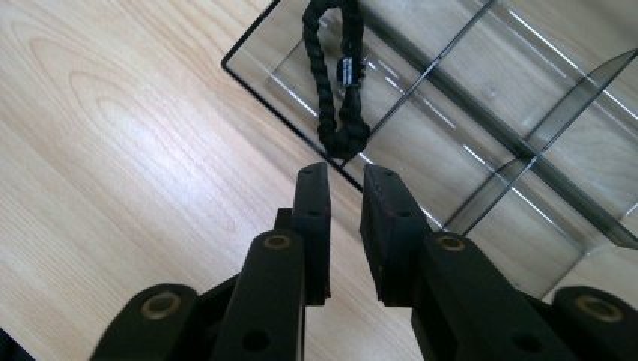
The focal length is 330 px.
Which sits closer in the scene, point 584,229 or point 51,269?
point 584,229

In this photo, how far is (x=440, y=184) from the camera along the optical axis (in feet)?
0.542

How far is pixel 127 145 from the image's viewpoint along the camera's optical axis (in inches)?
6.98

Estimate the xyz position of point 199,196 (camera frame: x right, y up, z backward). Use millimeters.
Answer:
(-64, -9, -175)

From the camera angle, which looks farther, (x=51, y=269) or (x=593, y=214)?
(x=51, y=269)

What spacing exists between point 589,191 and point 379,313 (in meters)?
0.121

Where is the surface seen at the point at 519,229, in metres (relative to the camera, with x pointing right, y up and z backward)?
(0.101, -0.025, -0.163)

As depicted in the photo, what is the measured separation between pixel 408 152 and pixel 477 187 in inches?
1.52

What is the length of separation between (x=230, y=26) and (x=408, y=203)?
0.142 m

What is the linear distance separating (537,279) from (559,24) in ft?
0.413

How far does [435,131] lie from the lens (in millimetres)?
165

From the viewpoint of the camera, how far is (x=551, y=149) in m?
0.160

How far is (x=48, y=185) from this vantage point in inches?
7.15

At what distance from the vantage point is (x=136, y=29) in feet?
0.576

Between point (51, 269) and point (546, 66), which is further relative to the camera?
point (51, 269)

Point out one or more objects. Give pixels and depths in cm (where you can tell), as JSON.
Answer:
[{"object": "black braided cord", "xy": [328, 83]}, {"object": "tray", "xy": [259, 80], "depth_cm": 17.0}]

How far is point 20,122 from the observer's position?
7.17 inches

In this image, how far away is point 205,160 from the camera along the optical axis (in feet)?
0.571
